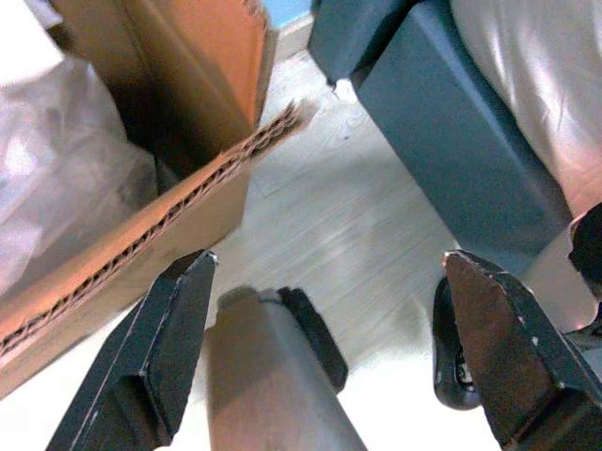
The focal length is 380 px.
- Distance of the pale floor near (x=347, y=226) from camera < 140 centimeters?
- yes
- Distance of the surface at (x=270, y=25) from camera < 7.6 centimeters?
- no
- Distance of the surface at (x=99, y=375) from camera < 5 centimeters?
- no
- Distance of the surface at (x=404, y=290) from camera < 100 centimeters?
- yes
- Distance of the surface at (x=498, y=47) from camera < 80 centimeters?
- yes
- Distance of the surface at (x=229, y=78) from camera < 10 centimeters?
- no
